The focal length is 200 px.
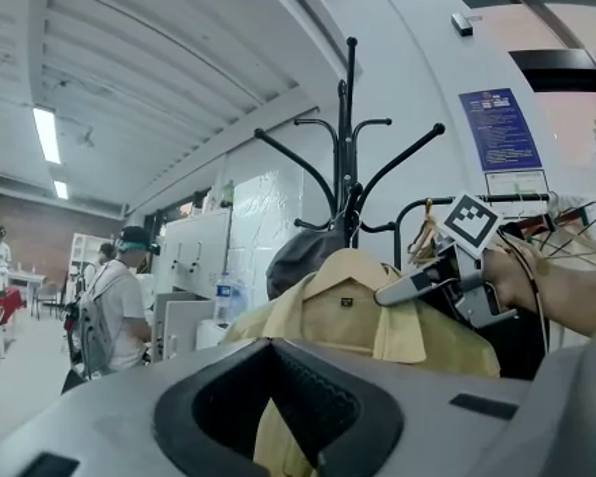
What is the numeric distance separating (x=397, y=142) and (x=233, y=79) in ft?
4.072

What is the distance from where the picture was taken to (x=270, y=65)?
1.189 m

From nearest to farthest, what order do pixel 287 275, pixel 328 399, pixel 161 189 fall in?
1. pixel 328 399
2. pixel 287 275
3. pixel 161 189

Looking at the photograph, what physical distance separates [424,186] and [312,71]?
2.857 ft

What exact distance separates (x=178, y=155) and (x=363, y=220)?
97.55 inches

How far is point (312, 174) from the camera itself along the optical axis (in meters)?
0.405

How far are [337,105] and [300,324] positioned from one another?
143.6cm

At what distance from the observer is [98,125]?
1.441 m

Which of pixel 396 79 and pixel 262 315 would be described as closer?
pixel 262 315

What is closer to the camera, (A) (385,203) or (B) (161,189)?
(A) (385,203)

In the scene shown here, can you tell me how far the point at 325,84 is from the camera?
3.573 ft

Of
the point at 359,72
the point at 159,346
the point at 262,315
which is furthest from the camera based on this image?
the point at 359,72

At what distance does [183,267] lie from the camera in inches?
45.55

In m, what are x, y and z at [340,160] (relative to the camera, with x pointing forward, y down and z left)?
(0.437, -0.170, -0.096)

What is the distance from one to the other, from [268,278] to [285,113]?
1528mm

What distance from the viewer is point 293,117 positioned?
1.483 metres

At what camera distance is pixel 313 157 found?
132.8 centimetres

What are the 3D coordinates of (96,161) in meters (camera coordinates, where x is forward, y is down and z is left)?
(2.119, -1.210, 3.019)

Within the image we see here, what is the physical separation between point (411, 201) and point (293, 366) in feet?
3.440

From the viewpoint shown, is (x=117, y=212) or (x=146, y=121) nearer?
(x=146, y=121)

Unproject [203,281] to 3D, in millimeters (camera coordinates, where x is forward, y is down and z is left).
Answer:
(994, 230, 494)

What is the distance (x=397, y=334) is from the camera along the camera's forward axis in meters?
0.253

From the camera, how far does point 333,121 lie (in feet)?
4.194
